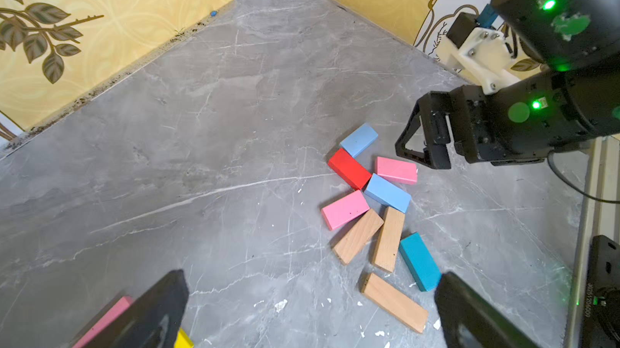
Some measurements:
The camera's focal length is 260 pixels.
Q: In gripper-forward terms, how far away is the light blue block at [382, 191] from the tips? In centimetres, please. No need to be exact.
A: 23
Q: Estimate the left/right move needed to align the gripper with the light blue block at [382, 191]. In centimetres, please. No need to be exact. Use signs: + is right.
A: 11
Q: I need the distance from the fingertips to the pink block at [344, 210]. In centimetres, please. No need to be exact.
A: 26
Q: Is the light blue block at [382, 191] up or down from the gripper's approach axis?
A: down
